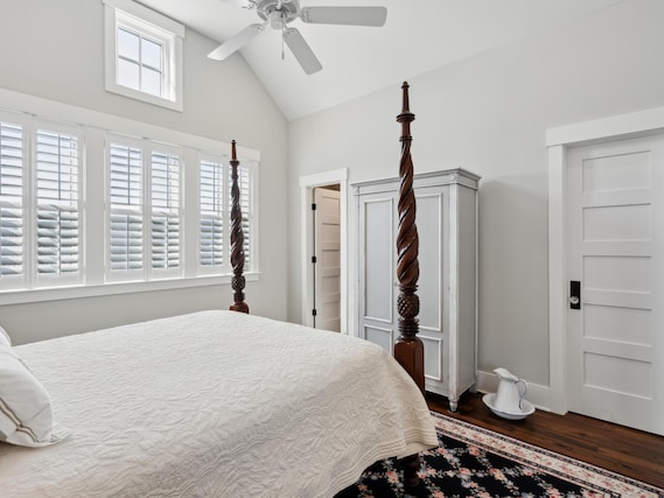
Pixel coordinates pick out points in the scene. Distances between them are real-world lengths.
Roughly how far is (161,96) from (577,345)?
443 cm

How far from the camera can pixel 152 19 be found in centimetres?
338

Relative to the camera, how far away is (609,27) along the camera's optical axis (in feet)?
8.64

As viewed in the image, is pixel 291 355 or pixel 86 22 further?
pixel 86 22

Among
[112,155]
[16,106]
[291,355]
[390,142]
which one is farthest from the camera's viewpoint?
[390,142]

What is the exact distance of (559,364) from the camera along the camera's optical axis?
2817 mm

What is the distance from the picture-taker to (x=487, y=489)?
6.24ft

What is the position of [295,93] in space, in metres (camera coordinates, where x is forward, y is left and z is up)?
(4.40, 0.46, 1.94)

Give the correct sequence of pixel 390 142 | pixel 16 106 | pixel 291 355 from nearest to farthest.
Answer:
pixel 291 355
pixel 16 106
pixel 390 142

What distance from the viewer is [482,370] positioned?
3.20m

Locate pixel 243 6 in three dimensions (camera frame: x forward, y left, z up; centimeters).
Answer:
(211, 54, 146)

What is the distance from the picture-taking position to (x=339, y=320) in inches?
201

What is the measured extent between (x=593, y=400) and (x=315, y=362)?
247 cm

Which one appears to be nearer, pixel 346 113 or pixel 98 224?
pixel 98 224

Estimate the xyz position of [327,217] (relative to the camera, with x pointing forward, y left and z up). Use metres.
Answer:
(4.89, 0.07, 0.44)

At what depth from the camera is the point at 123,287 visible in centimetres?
319

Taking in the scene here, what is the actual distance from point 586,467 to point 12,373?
2.80m

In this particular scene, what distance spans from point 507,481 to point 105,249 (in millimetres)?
3448

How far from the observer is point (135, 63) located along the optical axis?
11.1ft

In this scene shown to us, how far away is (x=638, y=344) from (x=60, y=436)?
3396mm

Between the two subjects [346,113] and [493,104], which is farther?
[346,113]

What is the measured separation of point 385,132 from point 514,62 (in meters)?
1.30

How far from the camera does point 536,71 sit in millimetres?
2939
